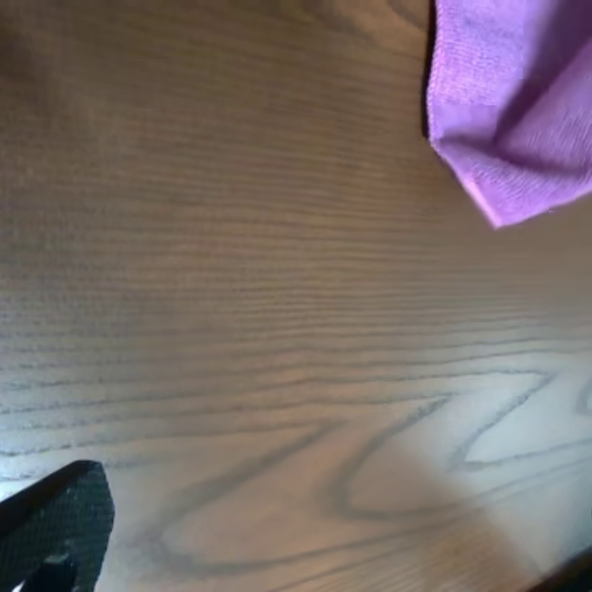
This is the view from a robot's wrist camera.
[request] The purple cloth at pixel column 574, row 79 is on the left or the right of the end effector?
[reply] right
[request] How far must I push the gripper forward so the fingertips line up with the purple cloth?
[reply] 23.3 cm
[request] up/down in my cam frame to face the purple cloth
[reply] up
